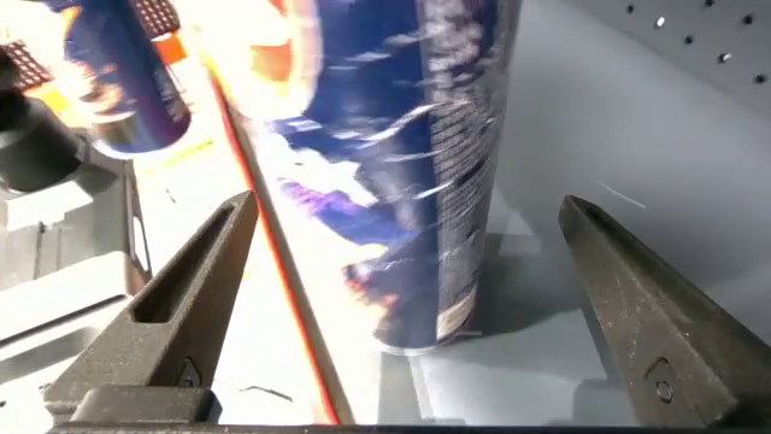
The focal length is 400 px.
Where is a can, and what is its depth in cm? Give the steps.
Pixel: (111, 72)
Endpoints: (69, 94), (153, 47)
Apparent size = √((153 - 69)² + (94 - 47)²) = 96 px
Actual size ≈ 5.3 cm
Distance from the camera = focal length · actual size / apparent size = 400 · 5.3 / 96 = 22.1 cm
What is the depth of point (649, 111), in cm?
26.7
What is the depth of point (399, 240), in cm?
11.2
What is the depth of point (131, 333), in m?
0.072
